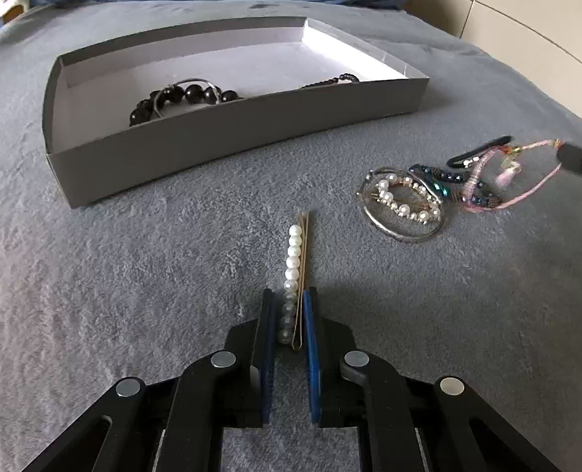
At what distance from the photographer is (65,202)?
0.438ft

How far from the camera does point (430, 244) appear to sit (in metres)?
0.150

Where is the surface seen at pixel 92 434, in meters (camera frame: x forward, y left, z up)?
(0.050, 0.046, -0.047)

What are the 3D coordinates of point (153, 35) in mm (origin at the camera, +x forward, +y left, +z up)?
(235, 135, 194)

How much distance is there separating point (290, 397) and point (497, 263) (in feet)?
0.433

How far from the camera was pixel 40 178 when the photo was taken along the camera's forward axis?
0.142 meters

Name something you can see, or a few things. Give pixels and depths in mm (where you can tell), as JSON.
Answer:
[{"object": "grey tray", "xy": [239, 129], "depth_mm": 159}, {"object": "pink cord bracelet", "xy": [526, 189]}, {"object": "bed", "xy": [38, 295], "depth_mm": 100}]

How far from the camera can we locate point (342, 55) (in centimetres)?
30.1

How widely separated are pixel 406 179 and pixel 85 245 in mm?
177

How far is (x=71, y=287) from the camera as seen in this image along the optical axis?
0.348 ft

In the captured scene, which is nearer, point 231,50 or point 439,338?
point 439,338

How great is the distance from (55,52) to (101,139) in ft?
1.246

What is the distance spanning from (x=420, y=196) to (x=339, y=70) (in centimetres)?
18.9

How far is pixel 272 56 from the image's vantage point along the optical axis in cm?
28.8

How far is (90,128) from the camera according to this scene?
176 millimetres

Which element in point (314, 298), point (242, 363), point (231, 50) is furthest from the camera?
point (231, 50)

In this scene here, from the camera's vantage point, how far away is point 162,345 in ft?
0.330

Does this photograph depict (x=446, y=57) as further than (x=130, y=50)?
Yes
